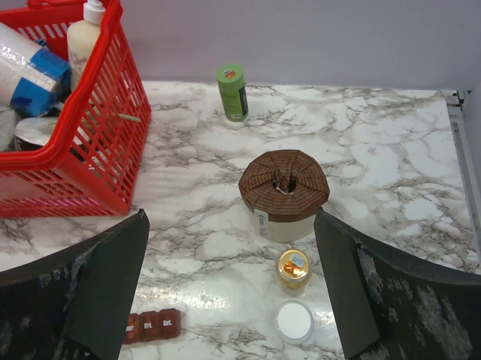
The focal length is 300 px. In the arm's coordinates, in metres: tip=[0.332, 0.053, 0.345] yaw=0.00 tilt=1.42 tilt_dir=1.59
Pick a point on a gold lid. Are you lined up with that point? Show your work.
Gold lid: pixel (293, 264)
Going straight down, the gripper lands at: (268, 312)
Gap right in the picture ≈ 0.038 m
Gap up in the picture ≈ 0.042 m
Picture right, in the arm's axes = (cos(yaw), sin(yaw)) = (cos(0.00), sin(0.00)) = (1.000, 0.000)
Picture up, in the arm's axes = (-sin(yaw), cos(yaw)) = (0.000, 1.000)
Move = gap right × picture right + gap up × picture up = 0.038 × (1.000, 0.000) + 0.042 × (0.000, 1.000) = (0.038, 0.042) m
Target = tip + move = (0.332, 0.053) + (0.038, 0.042) = (0.370, 0.095) m
Distance to move = √(0.038² + 0.042²) = 0.057 m
Lined up (within 0.02 m)? 0.057 ≥ 0.02, so no
